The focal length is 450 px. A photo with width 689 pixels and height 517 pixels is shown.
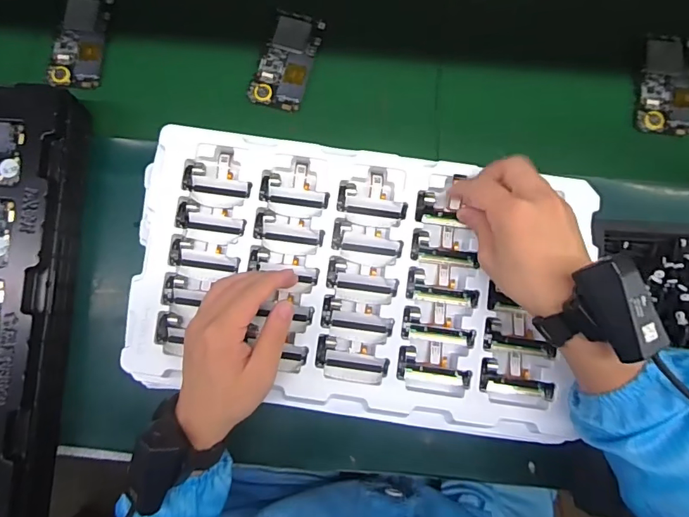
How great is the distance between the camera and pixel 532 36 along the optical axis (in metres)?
0.616

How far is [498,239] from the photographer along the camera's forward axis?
0.381 m

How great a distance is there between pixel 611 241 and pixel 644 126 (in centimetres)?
16.1

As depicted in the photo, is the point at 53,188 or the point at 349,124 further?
the point at 349,124

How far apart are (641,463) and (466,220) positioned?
227 mm

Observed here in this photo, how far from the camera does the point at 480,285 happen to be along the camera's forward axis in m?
0.442

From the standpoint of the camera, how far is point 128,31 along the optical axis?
54.0 centimetres

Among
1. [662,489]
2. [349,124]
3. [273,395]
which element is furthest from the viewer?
[349,124]

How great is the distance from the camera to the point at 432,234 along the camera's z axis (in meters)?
0.453

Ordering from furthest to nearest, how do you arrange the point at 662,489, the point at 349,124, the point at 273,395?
the point at 349,124 → the point at 273,395 → the point at 662,489

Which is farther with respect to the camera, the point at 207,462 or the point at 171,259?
the point at 171,259

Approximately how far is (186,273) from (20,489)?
0.852 feet

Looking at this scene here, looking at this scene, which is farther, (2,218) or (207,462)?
(2,218)

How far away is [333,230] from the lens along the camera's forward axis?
0.441m

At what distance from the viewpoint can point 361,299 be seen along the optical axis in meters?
0.446

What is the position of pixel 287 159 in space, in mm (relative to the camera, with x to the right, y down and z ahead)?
(-57, -98, 449)

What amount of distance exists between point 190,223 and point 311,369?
18.4 cm

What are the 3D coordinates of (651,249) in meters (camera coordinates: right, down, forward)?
(0.322, -0.010, 0.510)

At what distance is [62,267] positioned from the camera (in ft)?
1.537

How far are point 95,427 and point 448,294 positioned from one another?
0.398 meters

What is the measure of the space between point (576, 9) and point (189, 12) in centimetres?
48.4

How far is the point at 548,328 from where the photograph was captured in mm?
374

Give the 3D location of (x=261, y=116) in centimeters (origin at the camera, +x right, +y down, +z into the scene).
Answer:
(-9.9, -16.9, 53.3)
